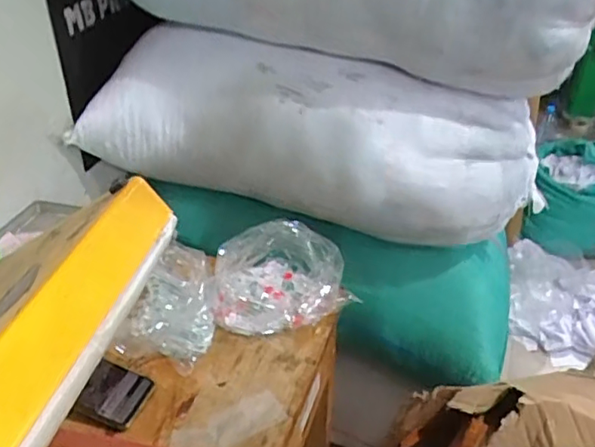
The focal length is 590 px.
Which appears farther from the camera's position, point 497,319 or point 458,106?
point 497,319

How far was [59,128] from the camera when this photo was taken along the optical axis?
1.142m

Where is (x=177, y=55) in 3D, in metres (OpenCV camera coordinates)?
(-0.244, -0.341, 1.189)

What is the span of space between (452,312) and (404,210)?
0.812 ft

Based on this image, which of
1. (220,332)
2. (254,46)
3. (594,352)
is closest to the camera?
(220,332)

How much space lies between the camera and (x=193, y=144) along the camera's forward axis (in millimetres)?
1173

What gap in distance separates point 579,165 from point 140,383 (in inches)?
65.07

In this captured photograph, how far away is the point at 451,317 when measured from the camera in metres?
1.168

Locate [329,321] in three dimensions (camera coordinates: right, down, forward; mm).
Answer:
(46, 140, 838)

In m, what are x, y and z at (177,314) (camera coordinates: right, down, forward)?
(-0.165, 0.126, 0.811)

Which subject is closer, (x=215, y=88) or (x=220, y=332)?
(x=220, y=332)

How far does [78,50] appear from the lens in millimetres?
1170

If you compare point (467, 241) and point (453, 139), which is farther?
point (467, 241)

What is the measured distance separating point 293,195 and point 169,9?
19.21 inches

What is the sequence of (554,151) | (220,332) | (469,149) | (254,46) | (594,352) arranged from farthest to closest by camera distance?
(554,151) > (594,352) > (254,46) > (469,149) > (220,332)

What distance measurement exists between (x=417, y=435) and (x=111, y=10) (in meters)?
1.034

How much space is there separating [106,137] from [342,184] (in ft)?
1.546

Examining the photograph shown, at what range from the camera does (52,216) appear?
108.2 cm

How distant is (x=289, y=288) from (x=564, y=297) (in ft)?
4.100

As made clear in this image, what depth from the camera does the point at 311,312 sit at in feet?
2.760

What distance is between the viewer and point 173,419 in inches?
28.31

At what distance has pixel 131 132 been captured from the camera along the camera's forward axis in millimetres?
1163

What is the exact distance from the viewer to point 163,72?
121.6 centimetres
